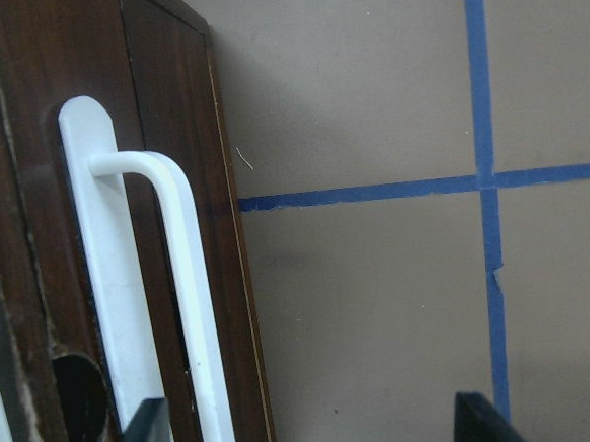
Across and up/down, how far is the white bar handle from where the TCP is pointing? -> Left by 7.4 cm / up by 8.3 cm.
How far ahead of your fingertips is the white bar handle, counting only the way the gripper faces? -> 1.1 cm.
